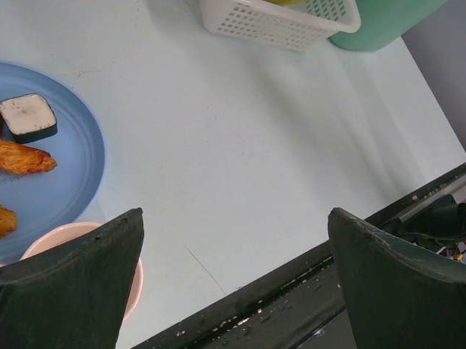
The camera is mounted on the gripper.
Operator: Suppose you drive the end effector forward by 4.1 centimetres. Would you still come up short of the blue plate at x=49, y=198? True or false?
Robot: true
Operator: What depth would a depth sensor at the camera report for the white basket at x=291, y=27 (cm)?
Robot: 46.9 centimetres
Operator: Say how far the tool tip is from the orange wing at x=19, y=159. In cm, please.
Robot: 25.0 centimetres
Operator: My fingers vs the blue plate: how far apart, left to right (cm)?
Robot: 18.9 centimetres left
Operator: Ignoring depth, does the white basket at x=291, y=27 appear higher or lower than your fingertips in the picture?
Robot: higher
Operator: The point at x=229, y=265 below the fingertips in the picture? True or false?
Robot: true
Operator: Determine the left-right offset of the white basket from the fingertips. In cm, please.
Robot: 8.2 centimetres right
